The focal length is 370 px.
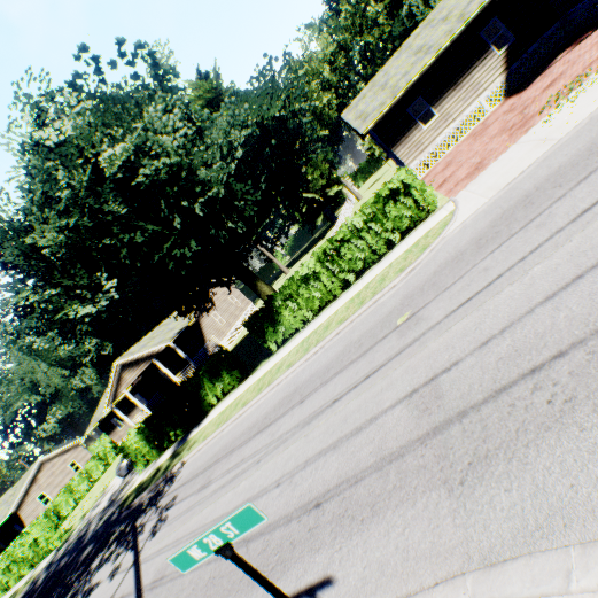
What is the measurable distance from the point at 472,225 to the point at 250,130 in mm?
8379

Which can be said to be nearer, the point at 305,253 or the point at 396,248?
the point at 396,248

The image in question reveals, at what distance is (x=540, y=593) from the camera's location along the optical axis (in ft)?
9.99

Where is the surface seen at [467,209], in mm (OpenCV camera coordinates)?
(5143, -2758, 11203)

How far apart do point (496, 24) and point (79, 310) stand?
29475 millimetres

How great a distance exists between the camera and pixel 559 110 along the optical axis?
36.6ft

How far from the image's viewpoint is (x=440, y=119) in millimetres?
21054

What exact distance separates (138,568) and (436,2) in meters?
60.6

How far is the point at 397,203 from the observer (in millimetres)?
14108

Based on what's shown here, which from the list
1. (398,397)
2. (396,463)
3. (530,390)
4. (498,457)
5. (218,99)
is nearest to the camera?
(498,457)

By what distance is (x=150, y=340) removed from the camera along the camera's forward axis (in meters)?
33.5

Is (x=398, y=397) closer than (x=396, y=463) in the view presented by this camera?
No

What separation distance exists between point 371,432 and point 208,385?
45.1 ft

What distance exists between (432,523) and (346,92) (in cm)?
6726

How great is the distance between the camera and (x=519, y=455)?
404 cm

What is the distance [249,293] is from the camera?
79708mm

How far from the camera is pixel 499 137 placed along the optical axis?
14.8 meters

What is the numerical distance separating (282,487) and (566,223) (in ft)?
23.9

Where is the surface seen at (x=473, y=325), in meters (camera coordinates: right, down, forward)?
(3.04, 0.45, 6.49)

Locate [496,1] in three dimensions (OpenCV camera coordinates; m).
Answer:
(10.27, -15.52, 18.66)

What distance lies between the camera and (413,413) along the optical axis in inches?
237

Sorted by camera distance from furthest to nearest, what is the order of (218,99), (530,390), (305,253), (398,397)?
(305,253) > (218,99) > (398,397) > (530,390)

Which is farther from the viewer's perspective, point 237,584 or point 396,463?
point 237,584
